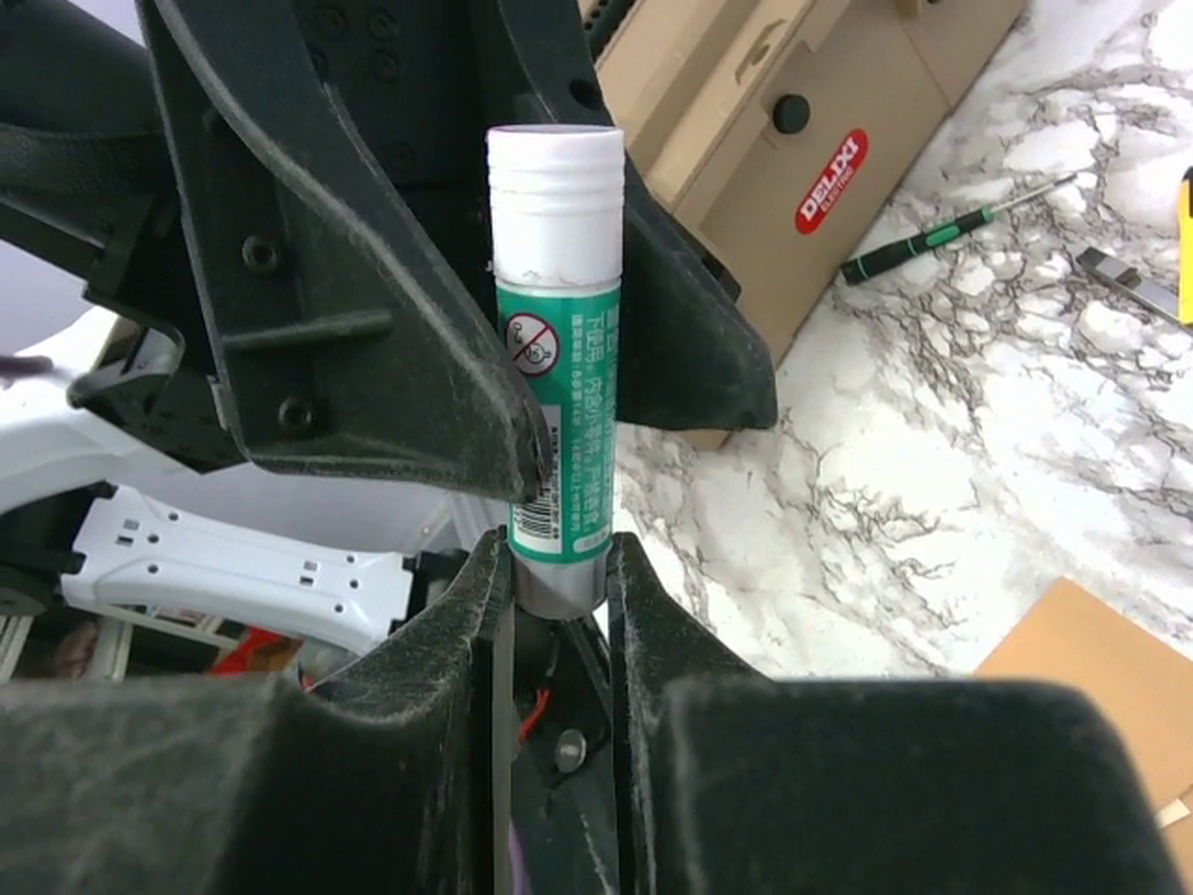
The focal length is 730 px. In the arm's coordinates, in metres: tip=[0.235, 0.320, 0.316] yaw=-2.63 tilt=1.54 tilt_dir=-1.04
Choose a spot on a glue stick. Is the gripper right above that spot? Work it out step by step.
Glue stick: at (556, 176)
Spot straight below the gripper: (573, 548)
Offset right in the picture ≈ 0.052 m (as if seen from straight overhead; perspective puts the point's pixel left of the landing spot)
Offset up in the picture ≈ 0.011 m
Picture right, in the arm's axes = (cos(yaw), sin(yaw)) = (cos(-2.63), sin(-2.63)) = (-0.872, -0.490)
Picture up, in the arm's axes = (-sin(yaw), cos(yaw)) = (0.490, -0.872)
Move = offset right * picture right + offset up * picture up = 0.052 * (-0.872, -0.490) + 0.011 * (0.490, -0.872) = (-0.040, -0.035) m
New position = tip + move = (0.235, 0.320) + (-0.040, -0.035) = (0.195, 0.285) m
Length of the move = sqrt((-0.040)^2 + (-0.035)^2) = 0.053 m
Lined up (within 0.02 m)? 0.053 >= 0.02, so no
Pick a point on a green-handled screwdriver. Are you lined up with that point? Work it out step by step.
Green-handled screwdriver: at (884, 260)
Spot straight below the gripper: (573, 548)
Offset right in the picture ≈ 0.025 m
Offset up in the picture ≈ 0.345 m
Picture right, in the arm's axes = (cos(yaw), sin(yaw)) = (cos(-2.63), sin(-2.63)) = (-0.872, -0.490)
Picture up, in the arm's axes = (-sin(yaw), cos(yaw)) = (0.490, -0.872)
Move = offset right * picture right + offset up * picture up = 0.025 * (-0.872, -0.490) + 0.345 * (0.490, -0.872) = (0.147, -0.313) m
New position = tip + move = (0.235, 0.320) + (0.147, -0.313) = (0.382, 0.007) m
Length of the move = sqrt(0.147^2 + (-0.313)^2) = 0.346 m
Lined up (within 0.02 m)? 0.346 >= 0.02, so no
